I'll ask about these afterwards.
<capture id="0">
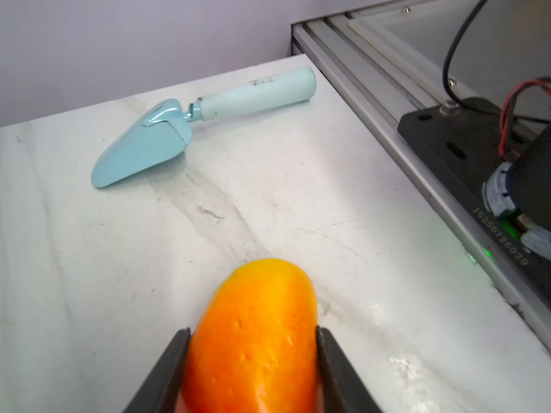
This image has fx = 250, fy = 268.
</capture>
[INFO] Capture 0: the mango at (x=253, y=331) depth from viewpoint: 7.7 cm
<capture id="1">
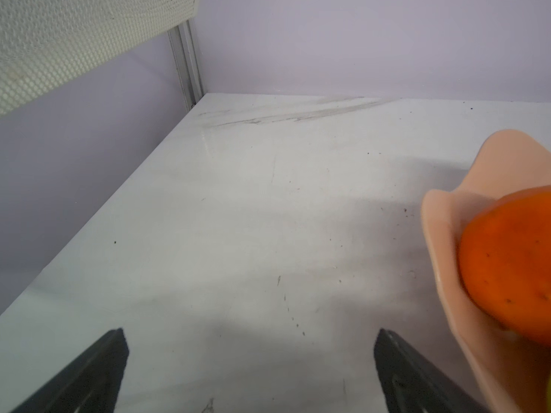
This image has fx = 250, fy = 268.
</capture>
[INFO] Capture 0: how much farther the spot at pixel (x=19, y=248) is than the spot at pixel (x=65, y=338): 3.1 cm
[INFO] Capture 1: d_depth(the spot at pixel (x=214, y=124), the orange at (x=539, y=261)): 24.6 cm
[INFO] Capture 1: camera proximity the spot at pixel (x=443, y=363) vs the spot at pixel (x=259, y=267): The spot at pixel (x=443, y=363)
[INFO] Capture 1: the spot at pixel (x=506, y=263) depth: 12.8 cm
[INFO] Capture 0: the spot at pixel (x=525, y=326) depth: 12.3 cm
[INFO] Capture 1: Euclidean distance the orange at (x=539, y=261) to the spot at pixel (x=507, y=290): 1.7 cm
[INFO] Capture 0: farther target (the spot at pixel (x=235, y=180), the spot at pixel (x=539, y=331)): The spot at pixel (x=235, y=180)
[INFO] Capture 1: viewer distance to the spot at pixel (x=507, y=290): 12.6 cm
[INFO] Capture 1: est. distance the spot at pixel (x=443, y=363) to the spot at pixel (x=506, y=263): 6.5 cm
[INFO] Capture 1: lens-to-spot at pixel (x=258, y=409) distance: 14.0 cm
